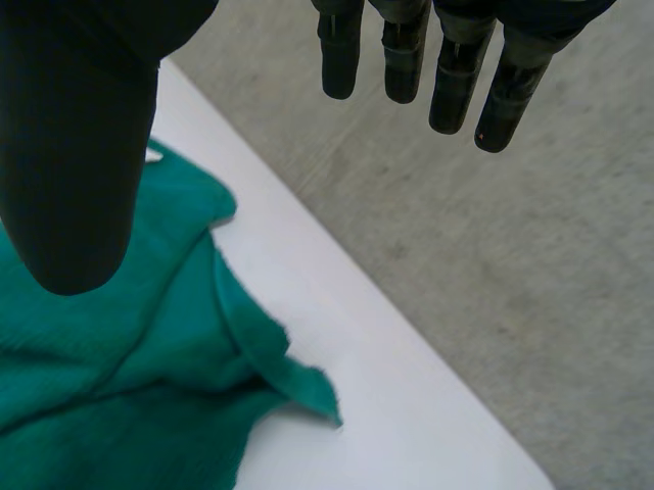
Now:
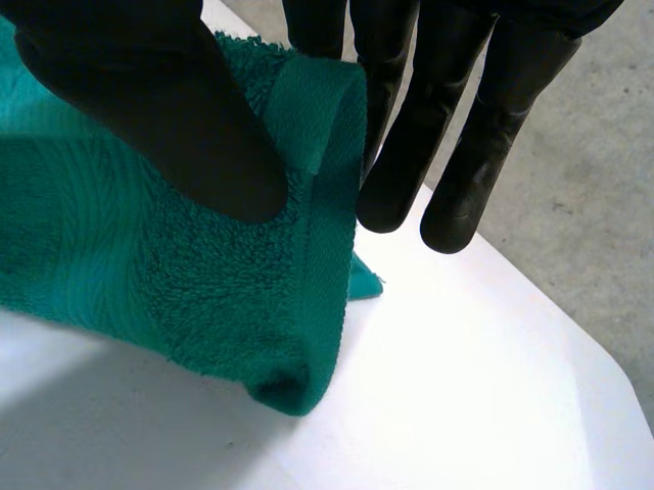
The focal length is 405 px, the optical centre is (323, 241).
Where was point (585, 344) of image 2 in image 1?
[520, 469]
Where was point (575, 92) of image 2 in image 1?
[518, 233]
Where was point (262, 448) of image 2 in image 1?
out of view
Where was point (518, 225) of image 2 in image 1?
[467, 343]
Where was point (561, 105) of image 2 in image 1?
[506, 242]
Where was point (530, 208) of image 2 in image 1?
[478, 330]
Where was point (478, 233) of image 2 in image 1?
[431, 345]
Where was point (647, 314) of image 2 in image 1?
[581, 443]
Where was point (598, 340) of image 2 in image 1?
[537, 462]
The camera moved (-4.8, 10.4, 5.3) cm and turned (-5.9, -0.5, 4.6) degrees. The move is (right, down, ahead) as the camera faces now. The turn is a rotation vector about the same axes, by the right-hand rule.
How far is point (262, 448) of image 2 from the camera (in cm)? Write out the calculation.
In image 1: out of view, so can't triangulate
Depth by eye ≈ 16.6 cm
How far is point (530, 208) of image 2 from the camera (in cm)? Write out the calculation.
In image 1: (478, 330)
Lens distortion: small
With the camera's turn undone = (478, 330) rotated by (5.9, 0.5, -4.6) degrees = (485, 275)
Shift in y = 275 − 208 = 67 px
Pixels from centre = 275 − 241 = 34 px
Depth = (focal length × move down − pixels from centre × move ahead) / shift = (405 × 10.4 − 34 × 5.3) / 67 = (4212 − 180.2) / 67 = 4031.8 / 67 = 60.2 cm
